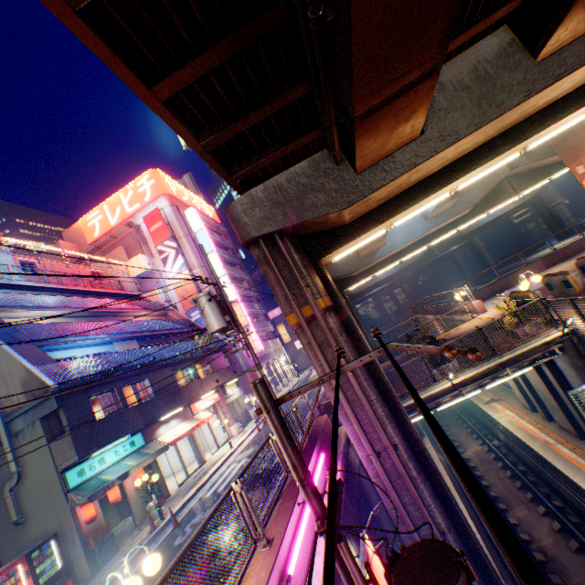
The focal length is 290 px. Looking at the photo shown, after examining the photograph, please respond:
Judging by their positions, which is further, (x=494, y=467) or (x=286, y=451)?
(x=494, y=467)

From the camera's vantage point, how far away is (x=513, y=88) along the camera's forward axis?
798cm

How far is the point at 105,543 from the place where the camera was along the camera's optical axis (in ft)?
40.3

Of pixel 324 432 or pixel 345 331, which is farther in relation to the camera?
pixel 324 432

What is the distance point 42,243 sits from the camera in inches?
2319

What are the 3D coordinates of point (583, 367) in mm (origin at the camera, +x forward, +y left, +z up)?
(11047, -10995, -2848)

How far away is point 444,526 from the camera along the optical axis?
8203 mm

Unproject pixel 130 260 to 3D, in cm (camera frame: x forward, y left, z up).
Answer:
(3431, 1903, 370)

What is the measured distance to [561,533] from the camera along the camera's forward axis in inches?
461

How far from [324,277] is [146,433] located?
14.5m

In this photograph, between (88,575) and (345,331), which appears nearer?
(345,331)

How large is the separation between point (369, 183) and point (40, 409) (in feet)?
52.4

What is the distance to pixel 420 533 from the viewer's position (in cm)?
832

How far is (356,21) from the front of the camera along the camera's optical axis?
14.1 ft

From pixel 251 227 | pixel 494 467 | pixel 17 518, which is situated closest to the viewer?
pixel 251 227

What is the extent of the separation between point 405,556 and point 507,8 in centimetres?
1186

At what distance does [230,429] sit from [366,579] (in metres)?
23.3

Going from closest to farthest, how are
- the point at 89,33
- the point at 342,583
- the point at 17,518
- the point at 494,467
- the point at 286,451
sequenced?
the point at 286,451 → the point at 89,33 → the point at 342,583 → the point at 17,518 → the point at 494,467

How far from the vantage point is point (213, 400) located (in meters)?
24.0

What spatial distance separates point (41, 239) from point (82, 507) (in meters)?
65.8

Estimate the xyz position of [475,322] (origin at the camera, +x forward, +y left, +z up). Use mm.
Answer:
(18781, -11768, -1907)

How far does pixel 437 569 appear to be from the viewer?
3330 millimetres

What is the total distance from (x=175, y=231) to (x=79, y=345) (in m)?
21.2
